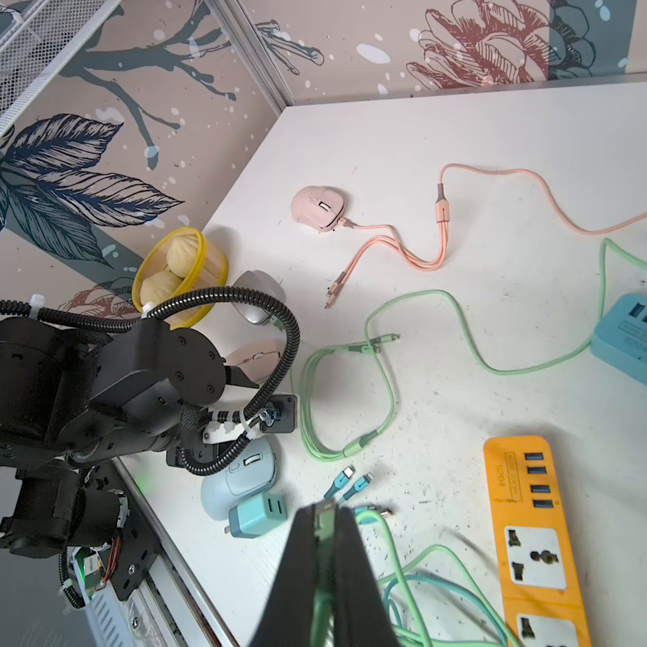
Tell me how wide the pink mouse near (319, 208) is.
6.2 cm

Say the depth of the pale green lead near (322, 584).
7.1 cm

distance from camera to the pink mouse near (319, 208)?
54.2 cm

